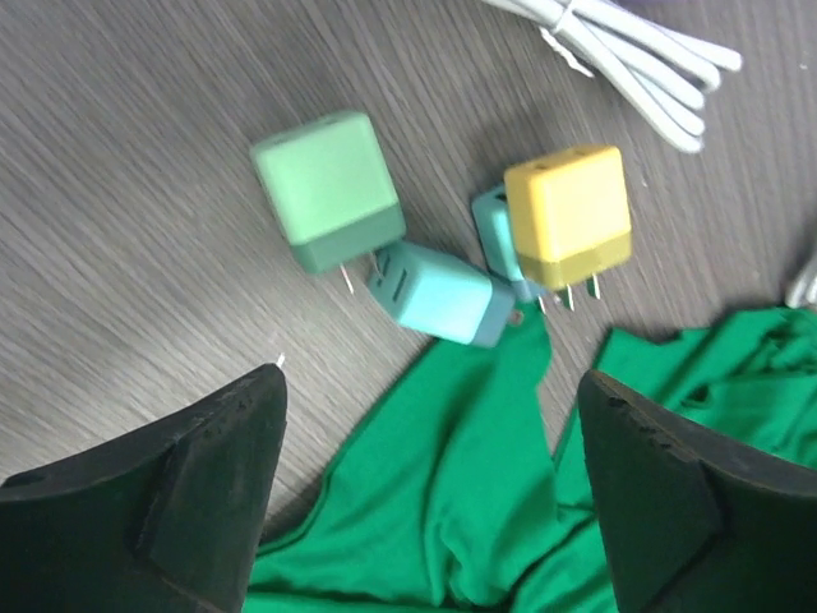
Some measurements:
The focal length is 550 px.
Operator: If a vertical line is drawn on the image halfway between the yellow plug at x=564, y=188 and the teal USB plug at x=437, y=294, is the yellow plug at x=564, y=188 to its left or right?
Robot: right
Operator: To make more packing room between the gripper and the yellow plug at x=564, y=188, which direction should the yellow plug at x=564, y=188 be pushed, as seen from the camera, right or left?
Robot: right
